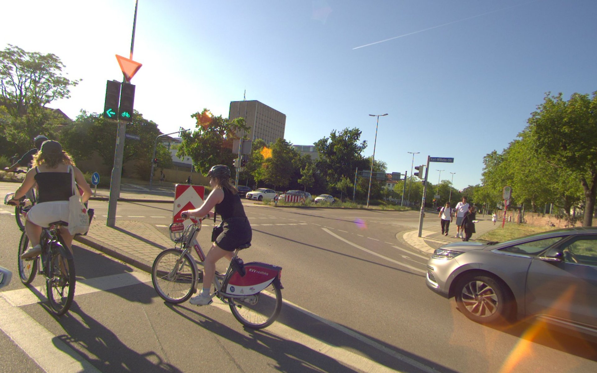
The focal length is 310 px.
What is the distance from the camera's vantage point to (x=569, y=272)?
393 cm

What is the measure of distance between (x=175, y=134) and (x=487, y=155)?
57.7 metres

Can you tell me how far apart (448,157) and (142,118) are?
3194 centimetres

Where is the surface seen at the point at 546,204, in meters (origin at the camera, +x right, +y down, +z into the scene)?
(44.21, 1.58, 55.06)

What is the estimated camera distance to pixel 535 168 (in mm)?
45724

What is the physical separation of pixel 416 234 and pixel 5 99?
200 feet

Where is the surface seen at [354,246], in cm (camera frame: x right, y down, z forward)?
(177, 161, 998)

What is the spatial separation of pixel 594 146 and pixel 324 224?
18.3 meters

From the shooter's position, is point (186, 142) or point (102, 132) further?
point (186, 142)

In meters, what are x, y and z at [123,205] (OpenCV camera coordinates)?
(-7.58, 0.46, 13.18)

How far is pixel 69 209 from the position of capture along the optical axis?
122 inches

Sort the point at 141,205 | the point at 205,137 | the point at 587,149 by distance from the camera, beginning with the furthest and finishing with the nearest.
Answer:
1. the point at 205,137
2. the point at 587,149
3. the point at 141,205

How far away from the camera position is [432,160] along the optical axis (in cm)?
1350

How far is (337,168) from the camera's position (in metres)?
77.5

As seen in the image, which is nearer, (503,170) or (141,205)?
(141,205)

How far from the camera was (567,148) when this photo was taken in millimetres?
20950

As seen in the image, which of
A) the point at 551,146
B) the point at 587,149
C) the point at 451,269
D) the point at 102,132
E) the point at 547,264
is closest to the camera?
the point at 547,264

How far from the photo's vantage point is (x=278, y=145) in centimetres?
6332

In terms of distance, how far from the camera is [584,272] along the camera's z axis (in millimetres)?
3840

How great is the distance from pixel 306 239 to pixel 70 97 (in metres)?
62.2

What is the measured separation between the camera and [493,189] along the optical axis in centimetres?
5794

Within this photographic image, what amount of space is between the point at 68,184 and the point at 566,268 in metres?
5.99

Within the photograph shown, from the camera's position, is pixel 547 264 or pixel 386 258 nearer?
pixel 547 264
